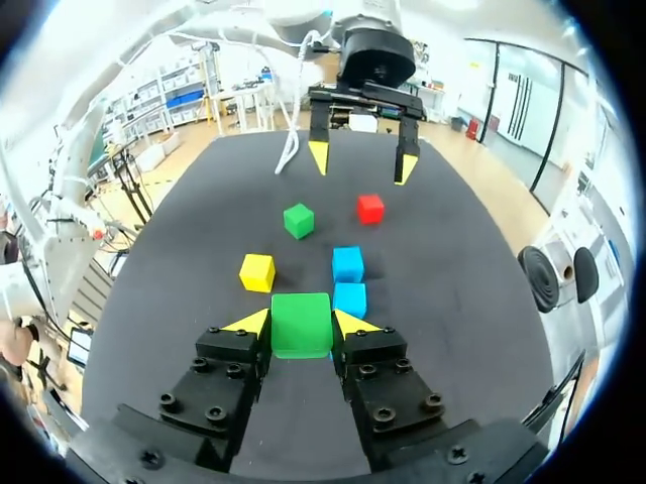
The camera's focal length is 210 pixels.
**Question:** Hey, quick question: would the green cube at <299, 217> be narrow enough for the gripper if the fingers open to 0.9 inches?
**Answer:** no

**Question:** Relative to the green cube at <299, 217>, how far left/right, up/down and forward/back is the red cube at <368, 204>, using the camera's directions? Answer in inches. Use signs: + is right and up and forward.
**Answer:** (3.8, 0.8, 0.7)

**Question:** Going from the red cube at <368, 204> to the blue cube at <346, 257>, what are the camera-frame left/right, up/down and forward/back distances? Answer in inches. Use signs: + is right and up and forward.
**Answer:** (-1.7, -2.7, -2.5)

